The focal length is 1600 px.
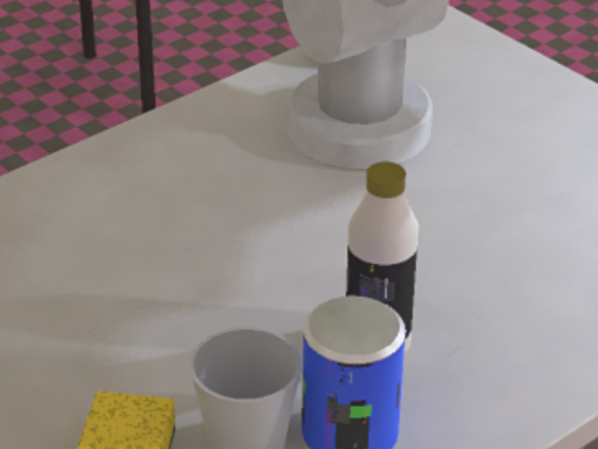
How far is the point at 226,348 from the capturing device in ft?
3.96

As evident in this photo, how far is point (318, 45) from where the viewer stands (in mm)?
1457

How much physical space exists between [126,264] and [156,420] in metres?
0.23

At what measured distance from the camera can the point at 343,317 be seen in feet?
3.84

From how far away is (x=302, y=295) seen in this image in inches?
53.62

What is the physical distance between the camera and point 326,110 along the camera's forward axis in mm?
1521

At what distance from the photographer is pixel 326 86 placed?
1.50 meters

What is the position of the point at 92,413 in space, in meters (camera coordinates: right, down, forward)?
(-0.155, 0.142, 1.197)

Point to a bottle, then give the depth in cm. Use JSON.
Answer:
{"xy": [384, 244], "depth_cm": 122.6}

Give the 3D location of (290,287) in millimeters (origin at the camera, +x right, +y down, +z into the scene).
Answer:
(-7, 54, 1370)

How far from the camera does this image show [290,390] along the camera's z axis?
3.804 ft

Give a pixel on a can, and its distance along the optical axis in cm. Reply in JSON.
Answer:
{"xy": [351, 379], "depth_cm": 114.5}

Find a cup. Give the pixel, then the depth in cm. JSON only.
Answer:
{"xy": [246, 377], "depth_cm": 122.5}

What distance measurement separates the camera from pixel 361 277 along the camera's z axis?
1252 mm
